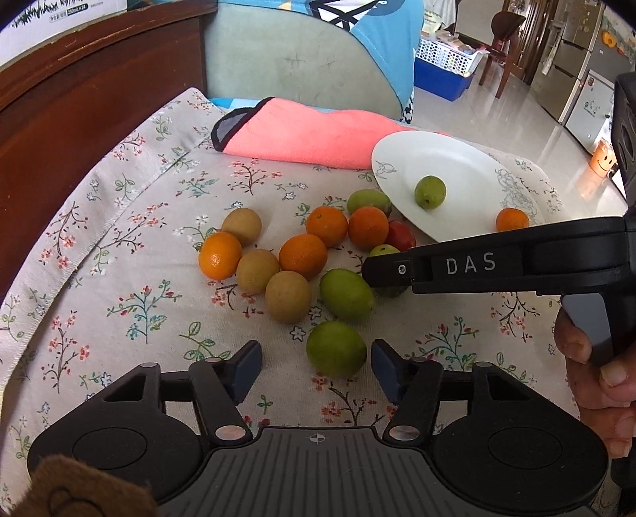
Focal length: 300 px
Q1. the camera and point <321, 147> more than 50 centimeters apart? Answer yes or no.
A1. No

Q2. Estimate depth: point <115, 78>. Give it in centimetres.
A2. 20.2 centimeters

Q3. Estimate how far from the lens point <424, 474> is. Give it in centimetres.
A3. 4.6 centimeters

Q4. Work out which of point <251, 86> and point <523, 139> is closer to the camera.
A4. Point <251, 86>

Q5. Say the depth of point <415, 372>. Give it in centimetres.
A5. 9.7 centimeters

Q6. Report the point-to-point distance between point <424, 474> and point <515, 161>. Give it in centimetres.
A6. 48.7 centimeters

